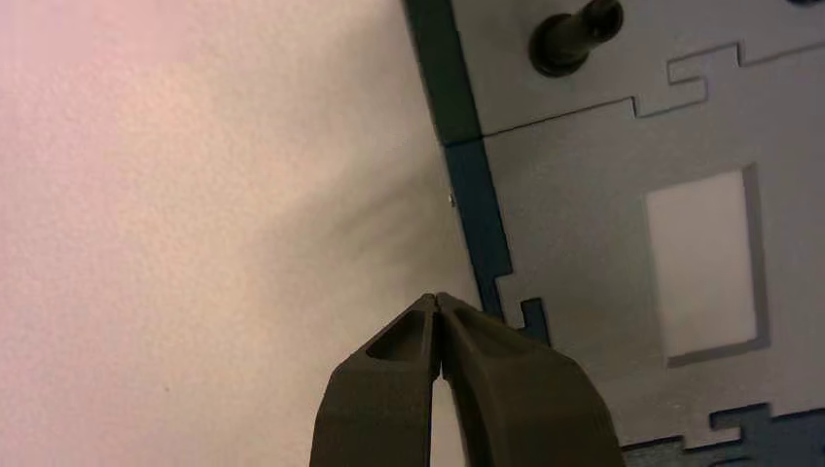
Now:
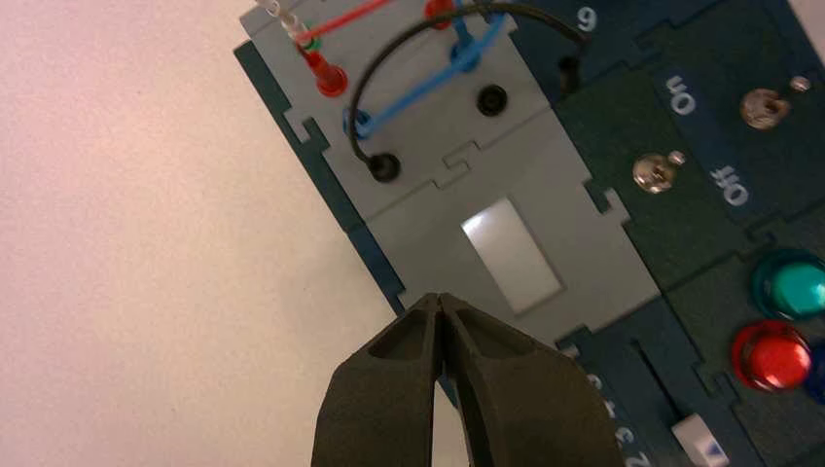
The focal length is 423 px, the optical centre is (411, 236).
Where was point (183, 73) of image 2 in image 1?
out of view
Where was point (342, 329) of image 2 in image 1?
[361, 324]
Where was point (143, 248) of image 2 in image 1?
[61, 191]
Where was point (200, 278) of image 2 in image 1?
[153, 241]
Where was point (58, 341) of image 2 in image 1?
out of view
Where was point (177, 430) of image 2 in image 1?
[130, 436]
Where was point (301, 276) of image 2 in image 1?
[304, 248]
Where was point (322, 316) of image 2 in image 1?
[333, 305]
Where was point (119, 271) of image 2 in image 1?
[25, 223]
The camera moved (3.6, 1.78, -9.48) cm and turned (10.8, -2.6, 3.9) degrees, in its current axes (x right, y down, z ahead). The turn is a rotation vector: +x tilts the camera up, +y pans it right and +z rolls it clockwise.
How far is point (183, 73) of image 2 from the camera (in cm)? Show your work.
Same point in image 1: out of view, so can't triangulate
Depth by eye ~ 28.1 cm
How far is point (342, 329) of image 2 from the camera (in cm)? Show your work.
Same point in image 1: (361, 324)
Lens distortion: small
Corrected for the turn = (361, 324) rotated by (-10.8, 2.6, -3.9) degrees = (387, 414)
Shift in y = 414 - 329 = 85 px
Pixels from centre = 414 - 236 = 178 px
Depth = (focal length * move down - pixels from centre * move ahead) / shift = (423 * 1.78 - 178 * (-9.48)) / 85 = (752.94 - (-1687.44)) / 85 = 2440.38 / 85 = 28.7 cm
